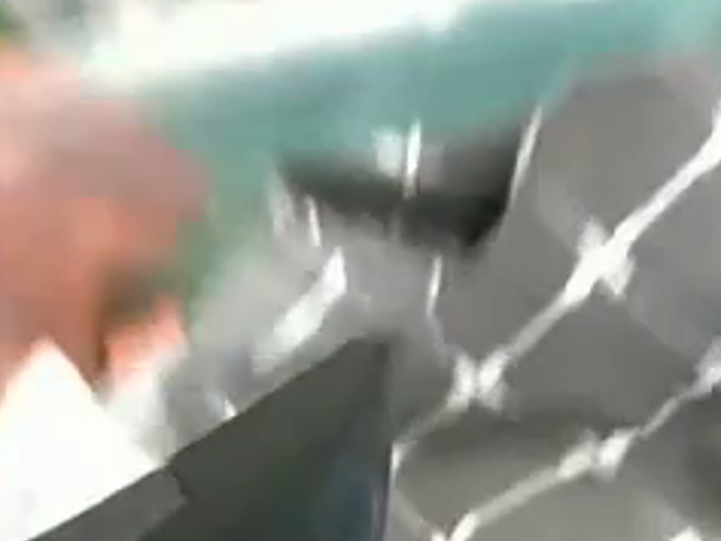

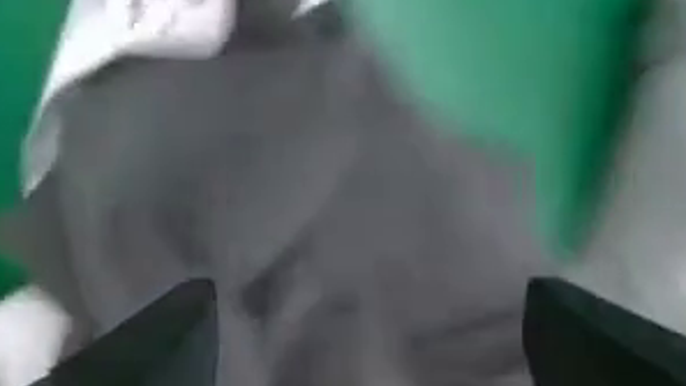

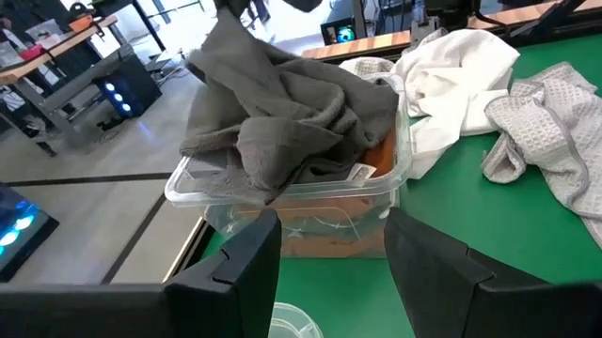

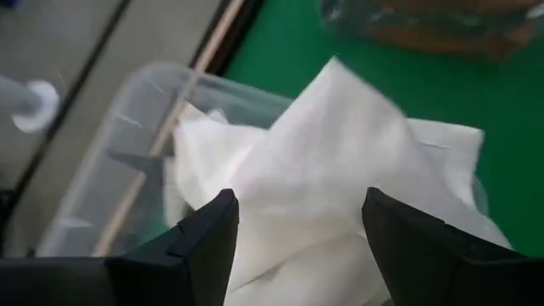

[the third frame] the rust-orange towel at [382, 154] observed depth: 30 cm.
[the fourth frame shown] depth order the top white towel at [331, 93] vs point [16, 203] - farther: Point [16, 203].
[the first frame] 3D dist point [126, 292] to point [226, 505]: 23 cm.
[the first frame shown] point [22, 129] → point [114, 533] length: 27 cm.
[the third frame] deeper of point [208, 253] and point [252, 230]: Point [208, 253].
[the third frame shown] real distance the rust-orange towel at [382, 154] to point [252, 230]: 23 cm.
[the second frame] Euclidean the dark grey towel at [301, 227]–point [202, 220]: 3 cm.
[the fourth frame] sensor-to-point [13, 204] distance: 145 cm.
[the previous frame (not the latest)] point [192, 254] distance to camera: 44 cm.
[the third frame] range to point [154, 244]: 172 cm.
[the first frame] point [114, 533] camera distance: 7 cm.
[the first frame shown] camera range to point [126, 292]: 30 cm.
